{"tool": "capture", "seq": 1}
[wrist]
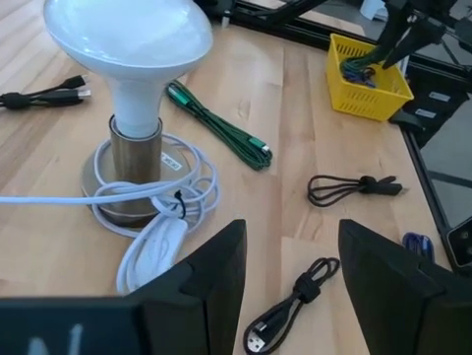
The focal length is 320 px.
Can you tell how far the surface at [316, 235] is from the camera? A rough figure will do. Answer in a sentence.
The surface at [316, 235] sits 323 millimeters from the camera.
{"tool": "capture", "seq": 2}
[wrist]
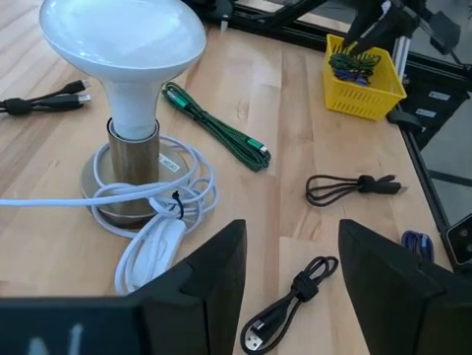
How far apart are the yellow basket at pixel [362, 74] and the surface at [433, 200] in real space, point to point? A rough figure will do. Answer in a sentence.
Measured in 3D, the distance from the yellow basket at pixel [362, 74] to the surface at [433, 200] is 229 millimeters.
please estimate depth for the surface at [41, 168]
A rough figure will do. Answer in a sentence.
The distance between the camera and the surface at [41, 168] comes out to 323 millimeters.
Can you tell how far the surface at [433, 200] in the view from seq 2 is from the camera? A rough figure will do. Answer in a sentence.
The distance between the lens and the surface at [433, 200] in the view from seq 2 is 388 millimeters.
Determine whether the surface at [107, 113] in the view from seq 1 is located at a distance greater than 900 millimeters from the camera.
no
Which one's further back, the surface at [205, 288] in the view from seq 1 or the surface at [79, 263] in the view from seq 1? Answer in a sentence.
In terms of distance to the camera, between the surface at [205, 288] in the view from seq 1 and the surface at [79, 263] in the view from seq 1 the larger belongs to the surface at [79, 263] in the view from seq 1.
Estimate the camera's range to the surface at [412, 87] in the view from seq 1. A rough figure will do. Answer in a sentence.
The camera is separated from the surface at [412, 87] in the view from seq 1 by 631 millimeters.
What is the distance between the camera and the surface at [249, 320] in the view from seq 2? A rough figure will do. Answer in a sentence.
The surface at [249, 320] in the view from seq 2 appears at a camera distance of 237 millimeters.
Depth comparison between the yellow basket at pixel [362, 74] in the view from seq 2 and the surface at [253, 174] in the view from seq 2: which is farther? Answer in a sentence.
Comparing the surface at [253, 174] in the view from seq 2 and the yellow basket at pixel [362, 74] in the view from seq 2, the more distant object is the yellow basket at pixel [362, 74] in the view from seq 2.
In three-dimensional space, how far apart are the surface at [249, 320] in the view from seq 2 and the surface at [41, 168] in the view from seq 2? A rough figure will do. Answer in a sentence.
Going straight from the surface at [249, 320] in the view from seq 2 to the surface at [41, 168] in the view from seq 2 covers 243 millimeters.
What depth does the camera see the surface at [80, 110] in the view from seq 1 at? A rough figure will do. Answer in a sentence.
The surface at [80, 110] in the view from seq 1 has a depth from the camera of 375 millimeters.
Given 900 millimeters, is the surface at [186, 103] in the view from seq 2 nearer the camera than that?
yes
